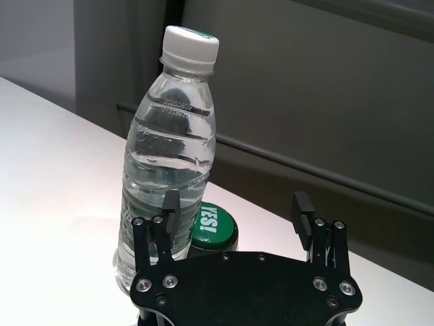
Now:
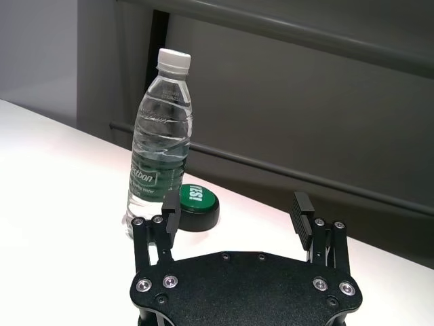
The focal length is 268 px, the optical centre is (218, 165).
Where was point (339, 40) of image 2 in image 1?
[405, 15]
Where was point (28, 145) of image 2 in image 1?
[13, 134]
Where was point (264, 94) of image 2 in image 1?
[294, 76]
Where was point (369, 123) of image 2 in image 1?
[418, 118]
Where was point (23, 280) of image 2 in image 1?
out of view
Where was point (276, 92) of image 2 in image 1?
[309, 75]
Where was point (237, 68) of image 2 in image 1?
[266, 45]
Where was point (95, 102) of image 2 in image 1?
[99, 80]
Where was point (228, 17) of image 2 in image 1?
out of view
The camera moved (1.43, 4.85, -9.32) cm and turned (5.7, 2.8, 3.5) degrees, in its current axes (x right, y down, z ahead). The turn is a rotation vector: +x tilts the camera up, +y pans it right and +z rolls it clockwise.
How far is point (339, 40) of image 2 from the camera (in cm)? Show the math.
Same point in image 1: (405, 15)
Lens distortion: small
Corrected for the turn = (405, 15) rotated by (-5.7, -2.8, -3.5) degrees = (370, 42)
Parallax in x = 370 - 339 = 31 px
Pixels from centre = 370 - 218 = 152 px
Depth = (focal length * move right - pixels from centre * move ahead) / parallax = (268 * 1.43 - 152 * (-9.32)) / 31 = (383.24 - (-1416.64)) / 31 = 1799.88 / 31 = 58.1 cm
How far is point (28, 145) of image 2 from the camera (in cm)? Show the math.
Same point in image 1: (13, 134)
Lens distortion: small
Corrected for the turn = (13, 134) rotated by (-5.7, -2.8, -3.5) degrees = (-8, 173)
Parallax in x = -8 - 28 = -36 px
Pixels from centre = -8 - 218 = -226 px
Depth = (focal length * move right - pixels from centre * move ahead) / parallax = (268 * 1.43 - (-226) * (-9.32)) / (-36) = (383.24 - 2106.32) / (-36) = -1723.08 / (-36) = 47.9 cm
